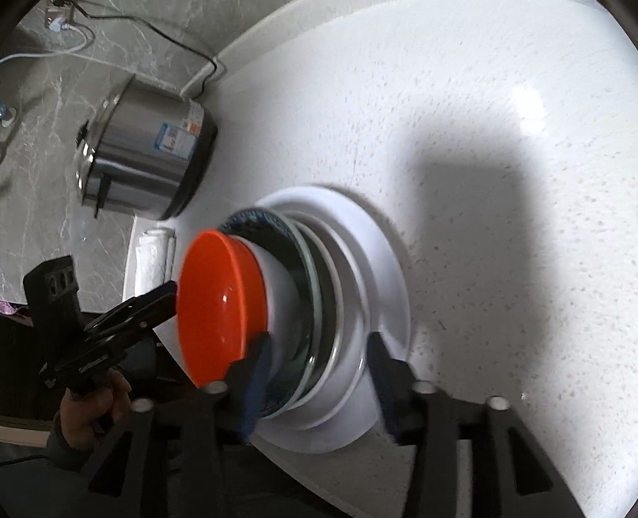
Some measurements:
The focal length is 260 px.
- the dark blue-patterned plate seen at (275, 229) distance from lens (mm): 158
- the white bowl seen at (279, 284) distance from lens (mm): 133
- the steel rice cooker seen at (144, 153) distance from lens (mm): 282
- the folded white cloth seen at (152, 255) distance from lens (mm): 416
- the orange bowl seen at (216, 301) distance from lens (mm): 194
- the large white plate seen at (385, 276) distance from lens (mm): 149
